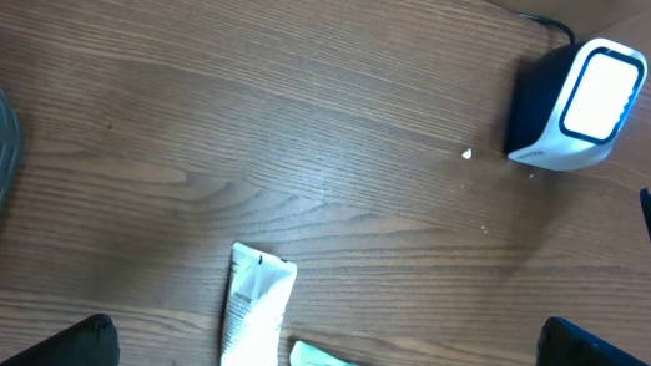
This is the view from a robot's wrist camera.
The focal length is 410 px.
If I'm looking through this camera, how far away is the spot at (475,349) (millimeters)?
about 443 mm
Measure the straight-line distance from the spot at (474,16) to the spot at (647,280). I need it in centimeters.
about 40.7 cm
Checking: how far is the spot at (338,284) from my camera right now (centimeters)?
about 39.7 cm
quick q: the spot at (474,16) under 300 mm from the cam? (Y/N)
N
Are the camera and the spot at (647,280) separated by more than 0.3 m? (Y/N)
Y
